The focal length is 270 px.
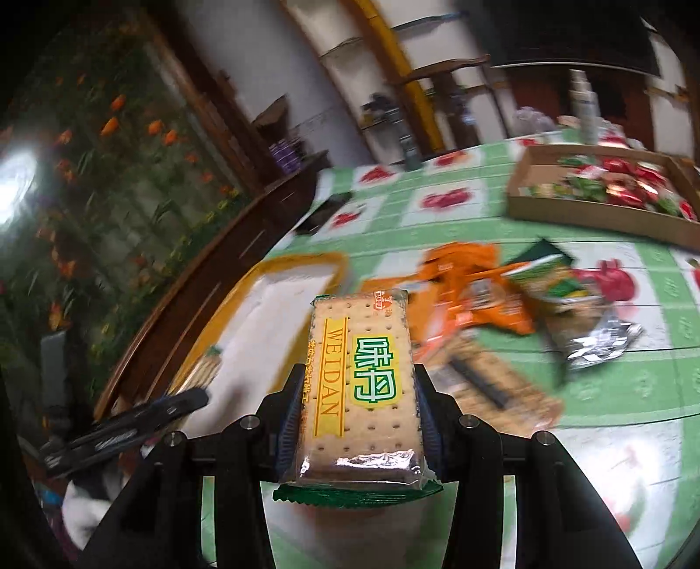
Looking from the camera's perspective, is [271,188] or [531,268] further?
[271,188]

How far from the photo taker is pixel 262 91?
139.8 cm

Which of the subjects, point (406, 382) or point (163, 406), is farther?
point (163, 406)

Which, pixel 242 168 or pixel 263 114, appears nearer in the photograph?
pixel 242 168

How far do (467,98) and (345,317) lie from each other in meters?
1.633

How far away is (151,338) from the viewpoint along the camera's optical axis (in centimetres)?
83.4

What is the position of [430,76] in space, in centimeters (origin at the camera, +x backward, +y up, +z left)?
(-77.4, 90.7, -29.5)

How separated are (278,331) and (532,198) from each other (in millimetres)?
359

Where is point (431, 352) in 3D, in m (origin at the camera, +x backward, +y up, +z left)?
(-0.204, -0.040, -0.058)

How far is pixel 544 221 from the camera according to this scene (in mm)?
260

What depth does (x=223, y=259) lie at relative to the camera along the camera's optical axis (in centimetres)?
117.0

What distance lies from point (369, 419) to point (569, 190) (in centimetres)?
37.4

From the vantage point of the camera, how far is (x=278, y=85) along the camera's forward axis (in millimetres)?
1348

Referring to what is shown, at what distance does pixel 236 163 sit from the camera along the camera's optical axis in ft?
4.083

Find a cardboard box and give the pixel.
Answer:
(590, 214)

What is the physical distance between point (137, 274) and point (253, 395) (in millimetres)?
1015

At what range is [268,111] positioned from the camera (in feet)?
4.573

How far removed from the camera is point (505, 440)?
66 mm
